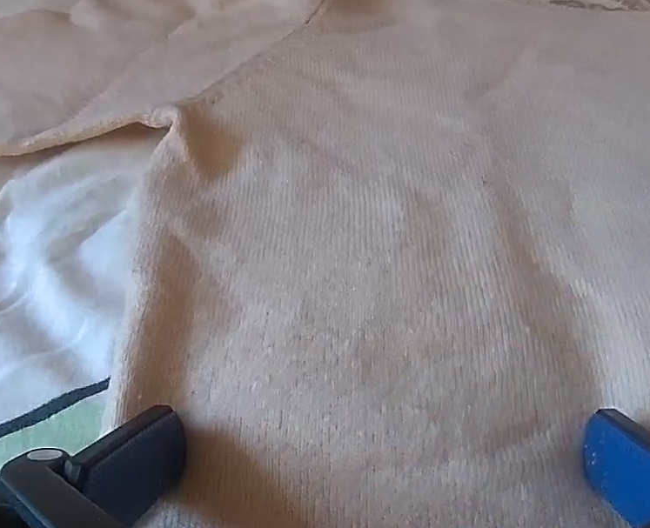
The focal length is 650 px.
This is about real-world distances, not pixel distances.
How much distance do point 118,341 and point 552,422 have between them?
10.0 cm

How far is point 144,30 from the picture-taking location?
0.858ft

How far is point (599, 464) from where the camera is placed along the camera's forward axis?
4.38 inches

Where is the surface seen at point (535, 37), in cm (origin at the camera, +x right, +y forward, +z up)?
(8.3, 23.9, 9.1)

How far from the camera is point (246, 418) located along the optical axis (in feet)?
0.434

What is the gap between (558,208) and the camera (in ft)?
0.566

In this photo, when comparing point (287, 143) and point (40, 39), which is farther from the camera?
point (40, 39)

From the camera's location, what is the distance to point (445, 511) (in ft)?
0.380

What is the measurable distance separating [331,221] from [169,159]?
0.057 metres

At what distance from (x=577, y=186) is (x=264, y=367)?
0.342 ft

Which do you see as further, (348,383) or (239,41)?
(239,41)

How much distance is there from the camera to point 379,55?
233 millimetres

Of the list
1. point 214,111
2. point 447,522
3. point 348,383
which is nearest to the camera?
point 447,522

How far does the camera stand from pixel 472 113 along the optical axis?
20.6 centimetres

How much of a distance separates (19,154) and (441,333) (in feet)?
0.526

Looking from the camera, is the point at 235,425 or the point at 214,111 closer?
the point at 235,425

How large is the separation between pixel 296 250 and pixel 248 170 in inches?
1.52

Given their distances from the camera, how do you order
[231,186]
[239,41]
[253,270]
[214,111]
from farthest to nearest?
[239,41]
[214,111]
[231,186]
[253,270]

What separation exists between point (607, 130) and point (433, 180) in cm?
6.5

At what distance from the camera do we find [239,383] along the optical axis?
0.455 feet

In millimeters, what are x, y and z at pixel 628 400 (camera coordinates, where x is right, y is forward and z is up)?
(66, 128, -30)

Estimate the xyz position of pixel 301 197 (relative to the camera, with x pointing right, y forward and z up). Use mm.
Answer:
(-7, 182, 19)

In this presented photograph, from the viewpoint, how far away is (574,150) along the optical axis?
0.189 metres
